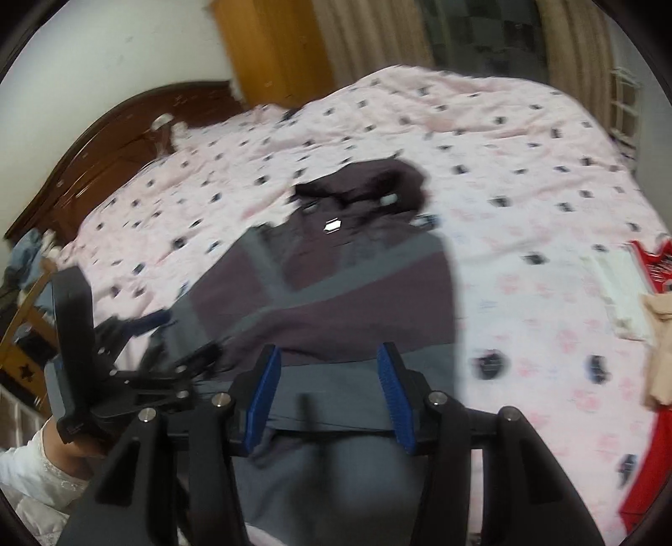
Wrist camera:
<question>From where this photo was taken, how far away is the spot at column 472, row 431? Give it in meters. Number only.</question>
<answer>0.062</answer>
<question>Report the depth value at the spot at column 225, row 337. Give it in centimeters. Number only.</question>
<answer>24.6</answer>
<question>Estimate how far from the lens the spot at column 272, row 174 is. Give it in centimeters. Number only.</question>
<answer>64.6</answer>
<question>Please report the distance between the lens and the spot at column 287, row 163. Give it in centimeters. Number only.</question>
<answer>69.1</answer>
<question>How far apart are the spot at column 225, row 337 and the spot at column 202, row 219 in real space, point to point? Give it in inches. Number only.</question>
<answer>16.0</answer>
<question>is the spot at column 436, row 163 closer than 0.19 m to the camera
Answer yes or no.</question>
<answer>No.</answer>
